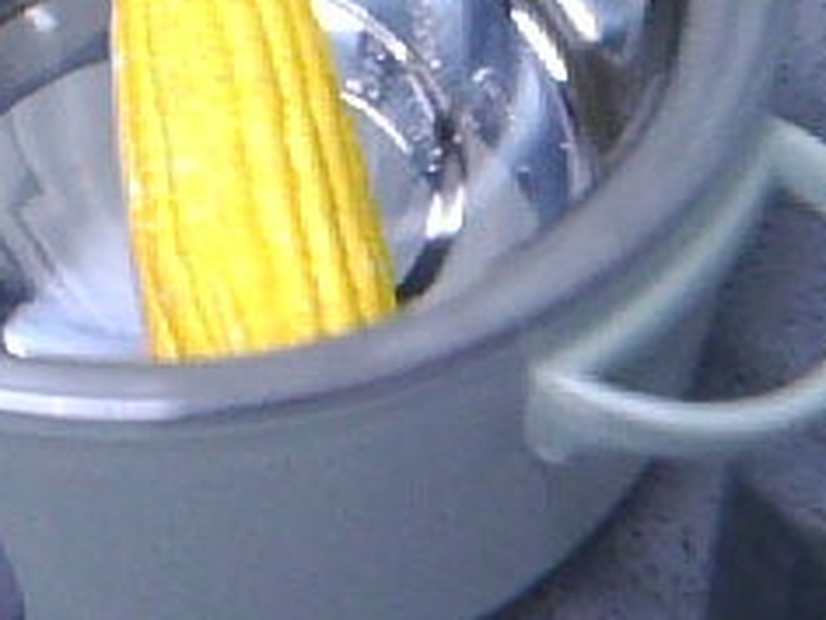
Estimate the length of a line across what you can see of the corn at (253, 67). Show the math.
True span ≈ 4.6 cm
Edge pixels: (117, 90), (331, 54)
Apparent span = √((331 − 117)² + (90 − 54)²) = 217 px
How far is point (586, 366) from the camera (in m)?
0.277
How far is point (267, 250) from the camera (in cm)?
32.6
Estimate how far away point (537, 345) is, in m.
0.271
